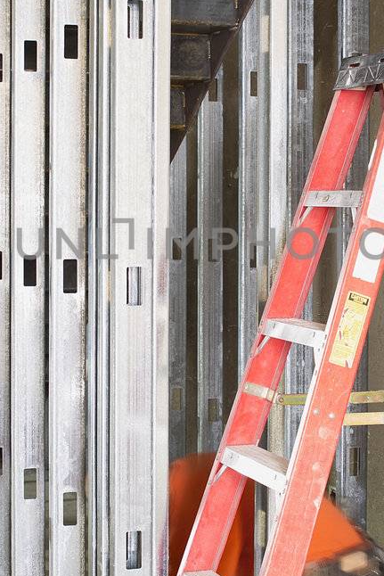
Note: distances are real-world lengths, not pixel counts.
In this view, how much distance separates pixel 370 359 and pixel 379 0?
1.15m

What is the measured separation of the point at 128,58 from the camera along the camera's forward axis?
2581mm

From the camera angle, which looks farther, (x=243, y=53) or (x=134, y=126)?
(x=243, y=53)

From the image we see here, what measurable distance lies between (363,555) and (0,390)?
1.19 meters

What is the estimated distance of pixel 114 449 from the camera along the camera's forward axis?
2.65m

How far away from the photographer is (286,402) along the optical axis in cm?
269

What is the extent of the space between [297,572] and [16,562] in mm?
1227

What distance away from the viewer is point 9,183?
338 centimetres

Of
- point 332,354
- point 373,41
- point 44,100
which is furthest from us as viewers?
point 373,41

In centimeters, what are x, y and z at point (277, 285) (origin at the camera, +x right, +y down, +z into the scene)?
(18, -1, 258)

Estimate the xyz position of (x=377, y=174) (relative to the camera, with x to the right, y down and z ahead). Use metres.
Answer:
(0.35, -0.22, 2.30)

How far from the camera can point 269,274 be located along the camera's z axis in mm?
2687

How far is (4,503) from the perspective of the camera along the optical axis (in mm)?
3576

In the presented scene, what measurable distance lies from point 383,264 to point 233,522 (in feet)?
3.41

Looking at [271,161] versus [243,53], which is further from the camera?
[243,53]

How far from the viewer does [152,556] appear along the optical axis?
2.69 meters

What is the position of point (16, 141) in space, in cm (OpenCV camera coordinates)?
(-46, -39, 320)

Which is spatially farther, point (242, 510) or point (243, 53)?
point (243, 53)

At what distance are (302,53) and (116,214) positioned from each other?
1.12 m

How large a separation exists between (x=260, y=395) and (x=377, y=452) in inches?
56.9

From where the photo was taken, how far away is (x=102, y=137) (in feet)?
8.69

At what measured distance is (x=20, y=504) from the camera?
3.23 meters

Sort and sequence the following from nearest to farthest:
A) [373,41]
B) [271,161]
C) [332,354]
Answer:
[332,354] < [271,161] < [373,41]
